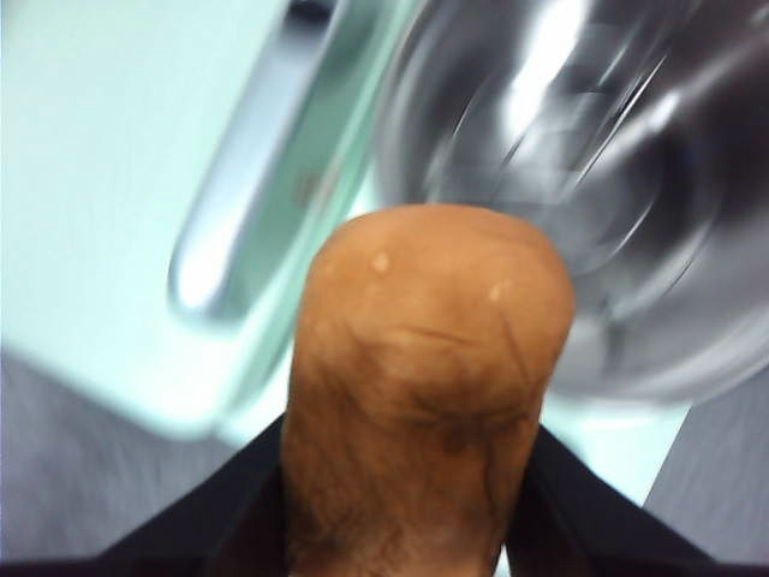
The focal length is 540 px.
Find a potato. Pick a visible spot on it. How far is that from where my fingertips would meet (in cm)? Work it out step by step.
Where the fingertips would meet: pixel (398, 417), depth: about 12.3 cm
Potato: pixel (428, 385), depth: about 7.7 cm
Forward = object depth - fingertip depth = 7.7 - 12.3 = -4.6 cm
Right of the fingertips: about 0.4 cm
Down from the fingertips: about -1.6 cm
Straight-line distance = sqrt(forward^2 + right^2 + down^2) = sqrt((-4.6)^2 + 0.4^2 + (-1.6)^2) = 4.9 cm
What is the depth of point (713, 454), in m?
0.299
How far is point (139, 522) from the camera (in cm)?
32.4
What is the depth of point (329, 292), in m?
0.084
